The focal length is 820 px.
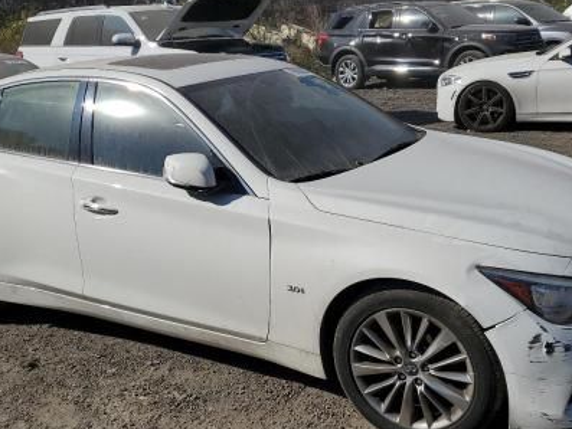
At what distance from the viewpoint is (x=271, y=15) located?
26.3 meters

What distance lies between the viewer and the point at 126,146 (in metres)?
4.15

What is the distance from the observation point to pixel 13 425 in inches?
151

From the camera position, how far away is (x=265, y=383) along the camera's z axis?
405 centimetres

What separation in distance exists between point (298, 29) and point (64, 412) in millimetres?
20644

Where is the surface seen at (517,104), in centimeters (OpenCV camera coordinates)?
(286, -136, 1005)

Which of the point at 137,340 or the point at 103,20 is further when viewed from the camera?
the point at 103,20

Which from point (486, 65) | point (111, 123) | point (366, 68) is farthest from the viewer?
point (366, 68)

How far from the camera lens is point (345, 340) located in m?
3.46

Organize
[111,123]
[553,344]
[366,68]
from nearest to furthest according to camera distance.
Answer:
[553,344] < [111,123] < [366,68]

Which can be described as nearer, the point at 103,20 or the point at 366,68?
the point at 103,20

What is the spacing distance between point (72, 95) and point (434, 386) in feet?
8.07

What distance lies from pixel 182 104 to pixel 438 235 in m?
1.48

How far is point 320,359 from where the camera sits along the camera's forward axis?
3.58 m

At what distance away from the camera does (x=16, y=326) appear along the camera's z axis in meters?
4.95

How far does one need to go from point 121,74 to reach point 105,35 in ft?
23.3

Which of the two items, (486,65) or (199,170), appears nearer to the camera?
(199,170)

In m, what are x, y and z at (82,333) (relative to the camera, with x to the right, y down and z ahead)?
(-1.19, 0.70, 4.79)

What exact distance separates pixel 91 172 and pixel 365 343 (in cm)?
171

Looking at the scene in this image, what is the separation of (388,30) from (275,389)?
39.9 ft

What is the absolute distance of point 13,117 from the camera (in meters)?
4.67

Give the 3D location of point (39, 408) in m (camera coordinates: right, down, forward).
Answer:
(-1.20, 0.94, 3.97)

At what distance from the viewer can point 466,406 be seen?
3.25 m
